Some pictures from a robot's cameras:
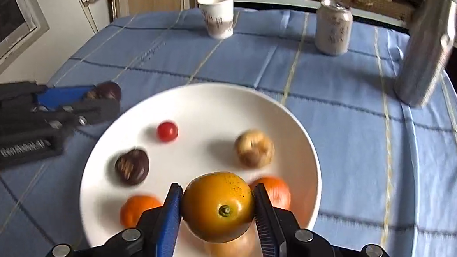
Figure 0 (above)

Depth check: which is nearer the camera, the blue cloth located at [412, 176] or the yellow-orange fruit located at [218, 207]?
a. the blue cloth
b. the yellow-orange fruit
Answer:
b
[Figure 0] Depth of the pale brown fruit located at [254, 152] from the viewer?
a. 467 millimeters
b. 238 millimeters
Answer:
b
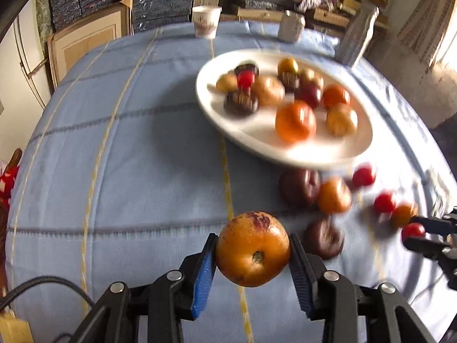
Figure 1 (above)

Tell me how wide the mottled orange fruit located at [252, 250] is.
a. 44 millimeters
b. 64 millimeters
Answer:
a
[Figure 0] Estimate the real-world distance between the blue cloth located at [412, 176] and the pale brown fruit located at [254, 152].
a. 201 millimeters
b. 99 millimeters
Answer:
a
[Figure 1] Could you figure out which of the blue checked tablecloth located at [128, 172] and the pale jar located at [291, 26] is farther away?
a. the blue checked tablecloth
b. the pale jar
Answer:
b
